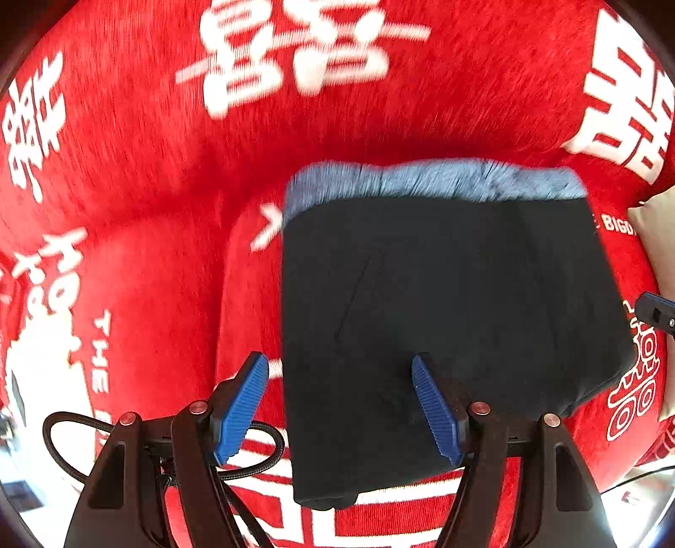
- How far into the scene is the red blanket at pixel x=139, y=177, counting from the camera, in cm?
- Roughly 19.5cm
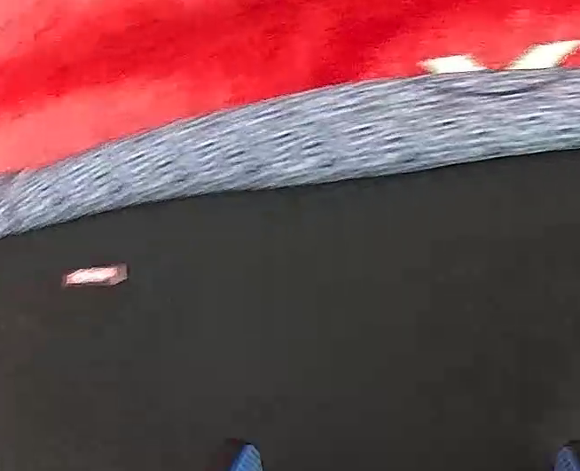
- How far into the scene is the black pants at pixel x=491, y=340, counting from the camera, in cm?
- Roughly 14.6cm
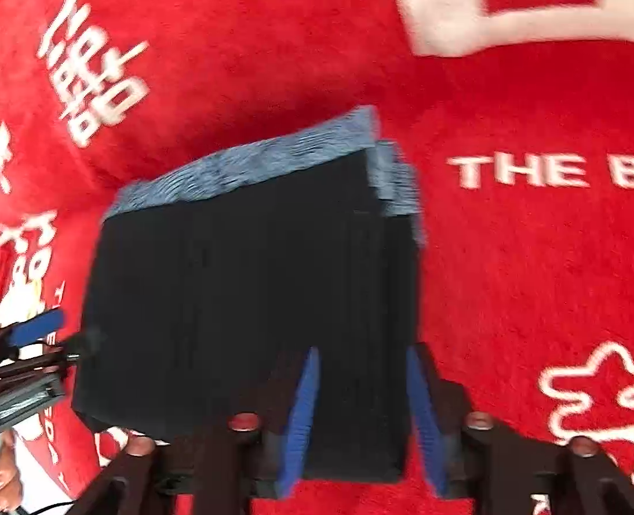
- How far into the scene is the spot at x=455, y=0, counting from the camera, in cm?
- Roughly 15.2cm
